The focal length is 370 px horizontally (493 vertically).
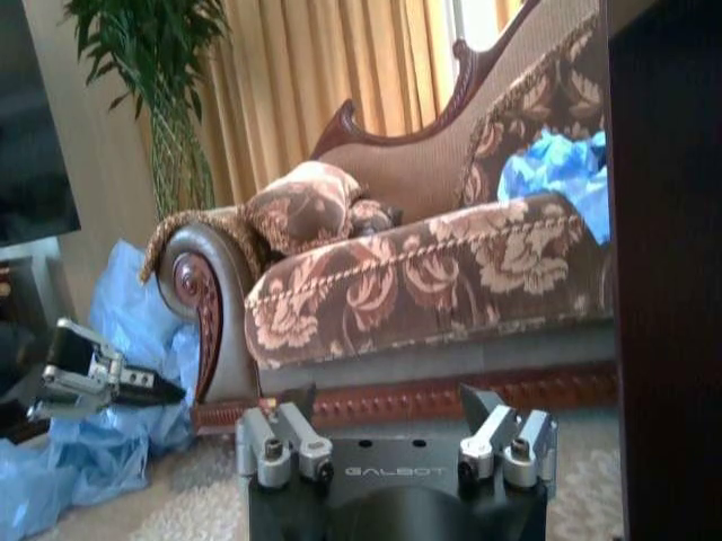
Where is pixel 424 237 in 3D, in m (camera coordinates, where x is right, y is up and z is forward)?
(0.148, 0.073, 0.908)

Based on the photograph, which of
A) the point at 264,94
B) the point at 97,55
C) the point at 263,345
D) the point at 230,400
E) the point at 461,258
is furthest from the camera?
the point at 264,94

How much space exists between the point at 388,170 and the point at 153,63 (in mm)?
1308

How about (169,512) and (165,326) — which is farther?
(165,326)

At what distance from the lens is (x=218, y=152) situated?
2.83 metres

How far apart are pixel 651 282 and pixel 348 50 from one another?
2.25m

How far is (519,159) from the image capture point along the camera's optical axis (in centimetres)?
118.1

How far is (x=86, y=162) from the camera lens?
2261 millimetres

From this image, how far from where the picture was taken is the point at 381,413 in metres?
1.03

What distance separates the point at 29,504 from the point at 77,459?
0.13 m

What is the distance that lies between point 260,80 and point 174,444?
1940 mm

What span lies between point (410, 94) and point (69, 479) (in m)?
2.23

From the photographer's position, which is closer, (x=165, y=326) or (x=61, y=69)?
(x=165, y=326)

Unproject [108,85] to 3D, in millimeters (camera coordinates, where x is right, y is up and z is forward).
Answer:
(-1689, 948, 2394)

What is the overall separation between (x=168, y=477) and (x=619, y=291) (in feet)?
4.30

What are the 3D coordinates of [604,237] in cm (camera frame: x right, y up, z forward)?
(50.5, 6.2, 76.7)

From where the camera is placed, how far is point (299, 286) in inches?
38.53

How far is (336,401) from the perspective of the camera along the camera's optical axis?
1063mm

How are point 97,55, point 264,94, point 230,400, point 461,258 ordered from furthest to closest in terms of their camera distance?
point 264,94 > point 97,55 > point 230,400 > point 461,258

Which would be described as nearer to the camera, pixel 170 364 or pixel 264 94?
pixel 170 364

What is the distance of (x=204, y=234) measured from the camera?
1.09 m

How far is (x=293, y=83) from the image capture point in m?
2.59

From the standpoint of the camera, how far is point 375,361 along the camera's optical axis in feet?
3.34
